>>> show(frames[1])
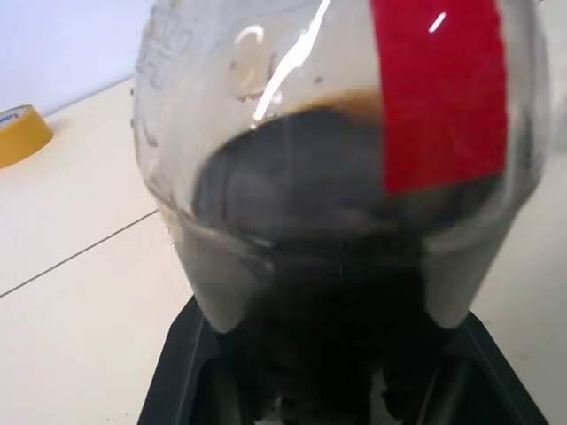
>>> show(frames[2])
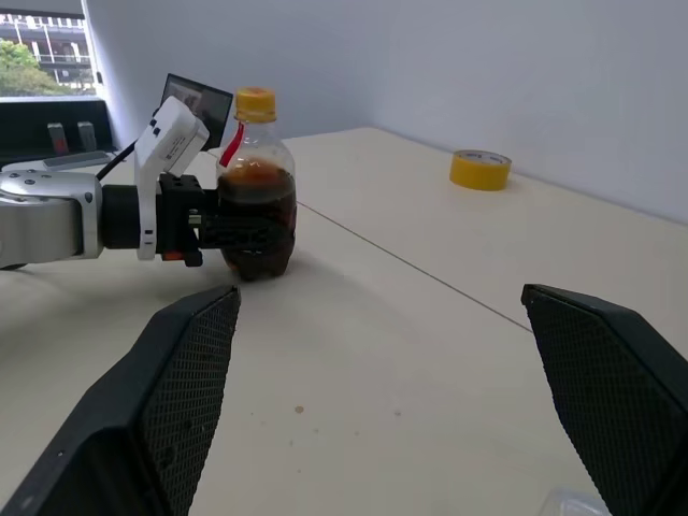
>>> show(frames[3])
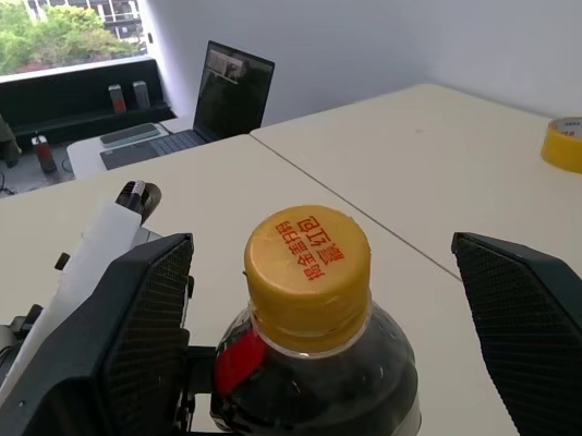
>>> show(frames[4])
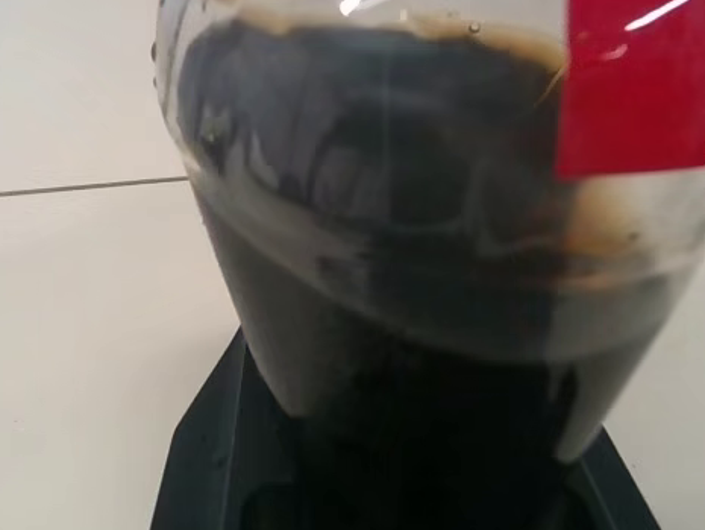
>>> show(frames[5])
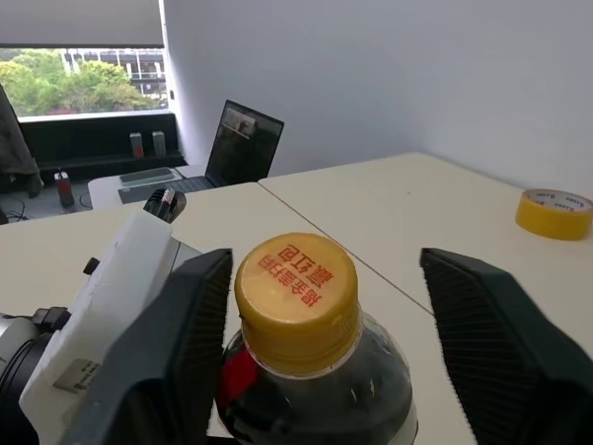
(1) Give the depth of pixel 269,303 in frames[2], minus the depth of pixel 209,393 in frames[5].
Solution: 26.3 centimeters
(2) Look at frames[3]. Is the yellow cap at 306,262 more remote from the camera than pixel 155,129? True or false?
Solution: false
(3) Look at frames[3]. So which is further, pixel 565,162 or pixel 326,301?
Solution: pixel 565,162
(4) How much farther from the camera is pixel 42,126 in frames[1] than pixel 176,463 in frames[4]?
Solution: 35.2 centimeters
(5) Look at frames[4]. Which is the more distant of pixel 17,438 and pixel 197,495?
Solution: pixel 17,438
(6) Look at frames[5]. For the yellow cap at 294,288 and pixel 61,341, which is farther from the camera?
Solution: pixel 61,341
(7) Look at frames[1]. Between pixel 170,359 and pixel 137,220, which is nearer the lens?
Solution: pixel 170,359
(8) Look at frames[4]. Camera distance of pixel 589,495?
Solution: ~6.7 centimeters
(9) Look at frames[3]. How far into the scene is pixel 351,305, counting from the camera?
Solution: ~9.0 centimeters
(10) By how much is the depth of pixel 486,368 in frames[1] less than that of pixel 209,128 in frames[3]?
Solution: 94.5 centimeters
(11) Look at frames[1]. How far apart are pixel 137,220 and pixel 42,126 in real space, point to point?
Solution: ~28.3 centimeters
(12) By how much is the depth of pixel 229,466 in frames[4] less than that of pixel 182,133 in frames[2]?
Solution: 22.9 centimeters
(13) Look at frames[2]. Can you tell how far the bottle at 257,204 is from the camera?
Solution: ~33.3 centimeters
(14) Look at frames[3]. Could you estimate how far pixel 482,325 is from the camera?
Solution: ~9.3 centimeters
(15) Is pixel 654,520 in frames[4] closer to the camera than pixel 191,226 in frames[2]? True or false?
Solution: true
